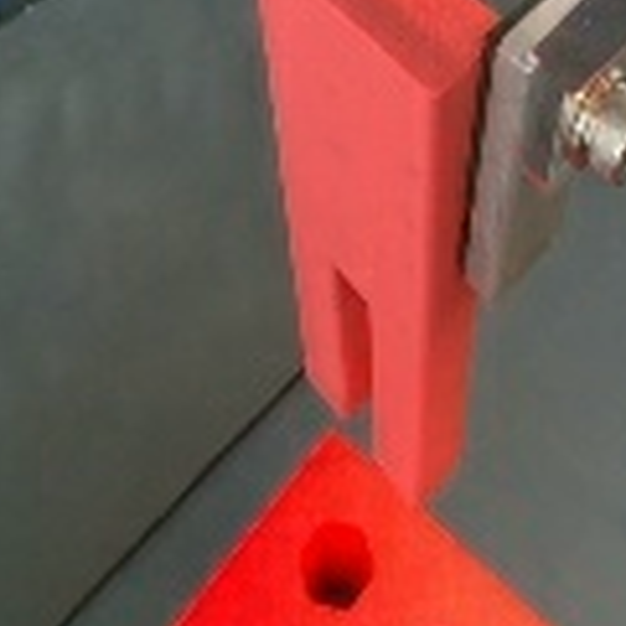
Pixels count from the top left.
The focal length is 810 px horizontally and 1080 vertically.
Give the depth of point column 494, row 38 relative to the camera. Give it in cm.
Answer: Roughly 11.4 centimeters
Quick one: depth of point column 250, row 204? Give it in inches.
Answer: Roughly 18.9 inches
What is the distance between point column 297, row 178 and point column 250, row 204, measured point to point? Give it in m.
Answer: Roughly 0.328 meters
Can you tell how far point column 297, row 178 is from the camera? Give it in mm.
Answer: Roughly 154 millimeters
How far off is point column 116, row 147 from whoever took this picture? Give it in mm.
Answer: Roughly 441 millimeters
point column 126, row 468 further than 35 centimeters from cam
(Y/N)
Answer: Y
